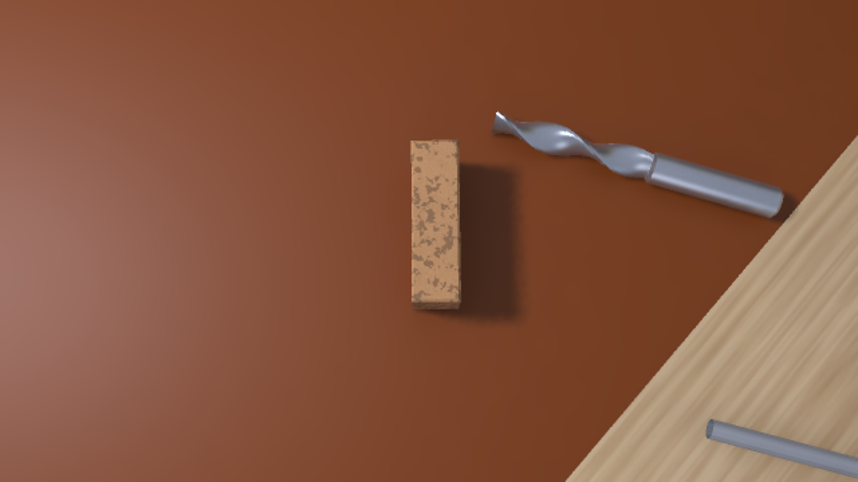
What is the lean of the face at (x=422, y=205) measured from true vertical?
90 deg
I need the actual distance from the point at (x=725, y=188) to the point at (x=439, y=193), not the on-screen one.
10 cm
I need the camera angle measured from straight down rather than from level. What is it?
10 deg
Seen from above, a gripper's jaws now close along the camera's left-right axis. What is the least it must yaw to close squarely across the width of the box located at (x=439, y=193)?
1 deg
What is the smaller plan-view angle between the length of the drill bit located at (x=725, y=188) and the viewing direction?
74 deg
